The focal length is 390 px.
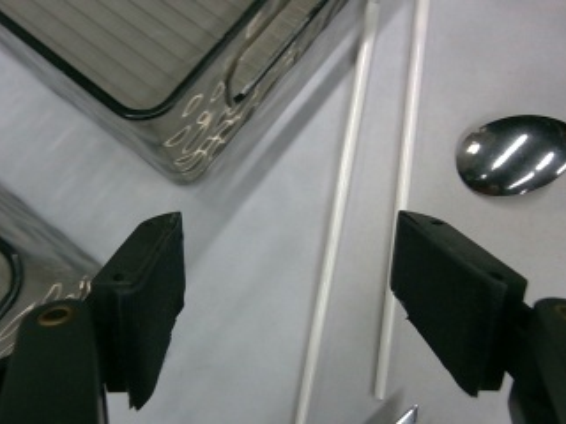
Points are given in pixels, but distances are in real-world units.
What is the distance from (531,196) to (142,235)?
0.609ft

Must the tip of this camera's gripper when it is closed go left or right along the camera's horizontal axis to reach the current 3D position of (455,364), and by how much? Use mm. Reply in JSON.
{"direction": "right", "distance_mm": 33}

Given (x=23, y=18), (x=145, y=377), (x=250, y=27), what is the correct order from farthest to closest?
(x=23, y=18) → (x=250, y=27) → (x=145, y=377)

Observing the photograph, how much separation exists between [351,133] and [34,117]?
0.156 metres

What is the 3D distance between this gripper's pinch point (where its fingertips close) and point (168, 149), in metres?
0.054

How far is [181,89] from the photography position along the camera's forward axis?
0.353 ft

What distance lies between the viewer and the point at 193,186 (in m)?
0.181

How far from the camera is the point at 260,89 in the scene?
0.171 m

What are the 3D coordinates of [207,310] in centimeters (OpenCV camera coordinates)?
(-3.4, 4.4, 17.0)

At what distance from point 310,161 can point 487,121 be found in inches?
3.64

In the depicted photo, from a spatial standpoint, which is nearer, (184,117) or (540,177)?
(184,117)

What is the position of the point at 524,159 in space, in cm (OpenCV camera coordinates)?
(11.1, -2.4, 18.3)

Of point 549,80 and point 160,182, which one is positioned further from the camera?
point 549,80

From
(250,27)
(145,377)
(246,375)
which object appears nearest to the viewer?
(145,377)

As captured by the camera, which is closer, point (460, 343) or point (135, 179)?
point (460, 343)

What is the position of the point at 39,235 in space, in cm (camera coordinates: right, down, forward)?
(-9.5, 0.9, 14.4)

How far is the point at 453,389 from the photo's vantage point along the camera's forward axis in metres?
0.172

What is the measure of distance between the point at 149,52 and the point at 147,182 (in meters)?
0.068

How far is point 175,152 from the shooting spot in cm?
13.7

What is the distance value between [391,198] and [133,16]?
0.160 meters

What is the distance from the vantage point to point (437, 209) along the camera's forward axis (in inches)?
7.36

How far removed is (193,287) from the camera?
0.563ft

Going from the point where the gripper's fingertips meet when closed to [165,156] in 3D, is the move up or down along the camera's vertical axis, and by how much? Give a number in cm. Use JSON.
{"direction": "up", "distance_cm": 2.8}

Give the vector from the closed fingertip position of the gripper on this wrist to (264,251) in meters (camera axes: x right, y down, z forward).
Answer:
(-0.011, 0.011, 0.063)

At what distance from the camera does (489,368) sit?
7.3 centimetres

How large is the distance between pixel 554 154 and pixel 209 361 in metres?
0.182

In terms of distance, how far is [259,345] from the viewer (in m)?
0.169
